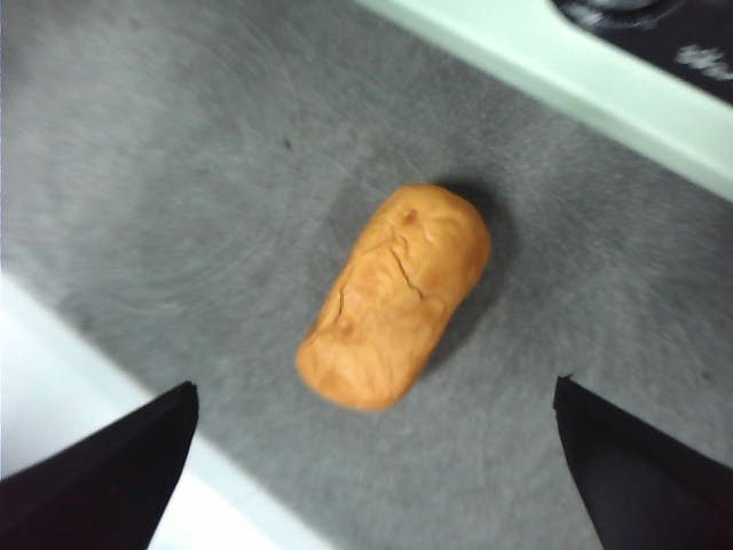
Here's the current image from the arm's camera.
Range to the spot at 91,331?
[A] 14.7cm [B] 7.8cm [C] 27.4cm [D] 51.1cm
Answer: C
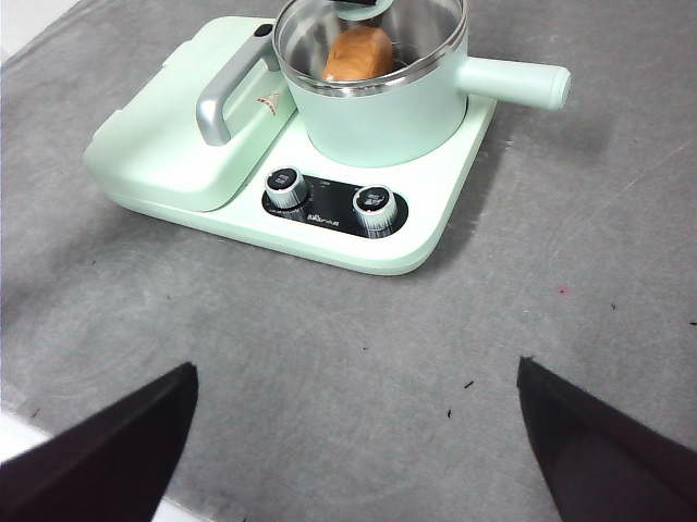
Range to the spot at 500,432?
[A] 33.6cm [B] 125.6cm [C] 17.4cm [D] 65.0cm
Answer: A
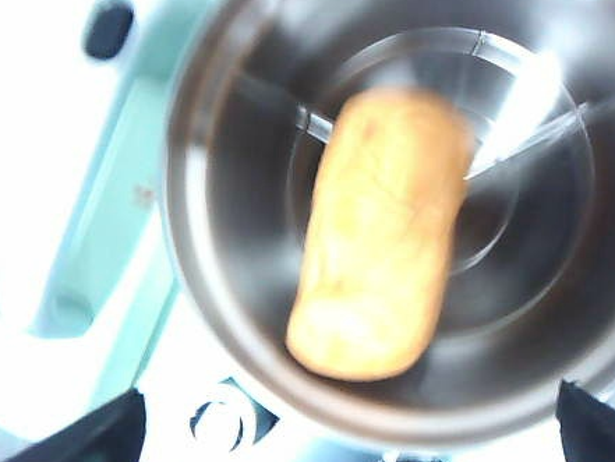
Range to the spot at 92,247?
[A] 54.0cm [B] 25.0cm [C] 11.6cm [D] 116.8cm
Answer: B
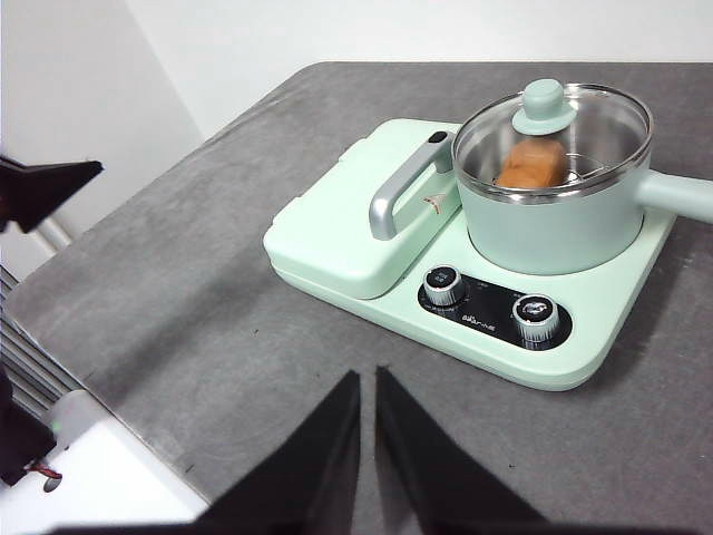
Range to the spot at 321,56?
[A] 425.4cm [B] 111.0cm [C] 217.3cm
Answer: B
